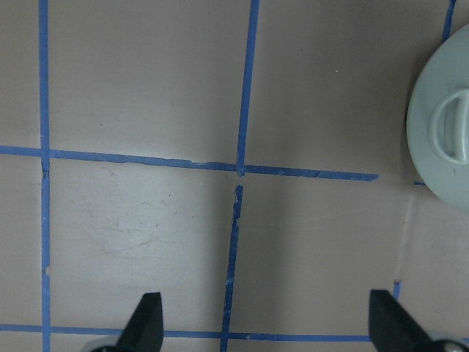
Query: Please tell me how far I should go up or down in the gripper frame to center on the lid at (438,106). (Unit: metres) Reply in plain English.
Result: The TCP, moving up or down in the end effector's frame to center on the lid at (438,106), needs to go 0.105 metres up.
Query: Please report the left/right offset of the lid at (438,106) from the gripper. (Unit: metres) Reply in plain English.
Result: Seen from the wrist camera, the lid at (438,106) is offset from the fingertips by 0.178 metres to the right.
